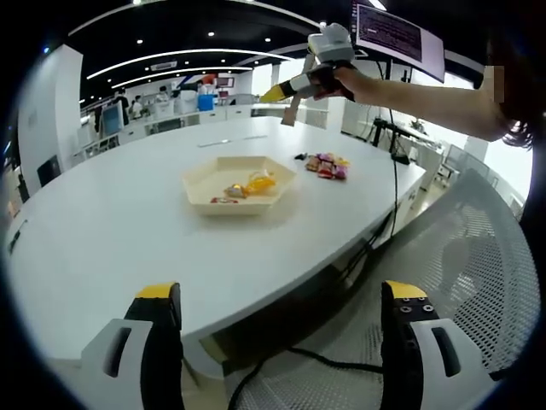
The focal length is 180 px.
What's the distance between the large white table @ 129,222 and the spot at pixel 264,152 (m)? Reply in plain English.
My estimate is 0.416m.
What's the extra depth of the spot at pixel 264,152 beyond the large white table @ 129,222 (m)? Reply in plain English.
Roughly 0.299m.
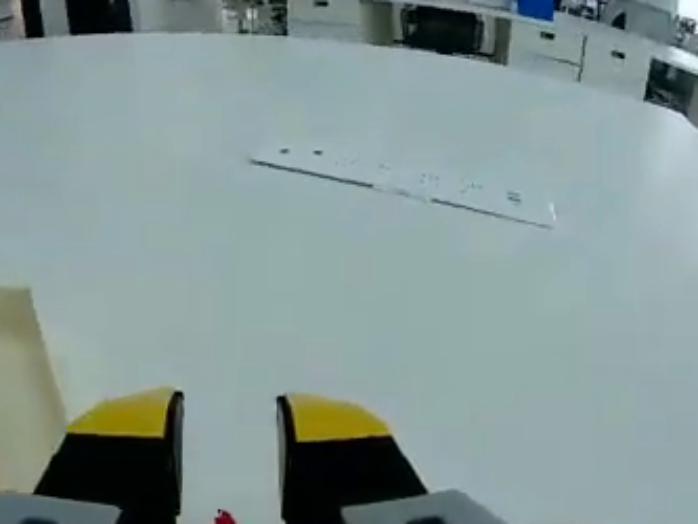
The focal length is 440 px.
What's the distance between the spot at pixel 587,269 and the flat white strip @ 403,185 (m)? Reply in plain English.
My estimate is 0.182m.
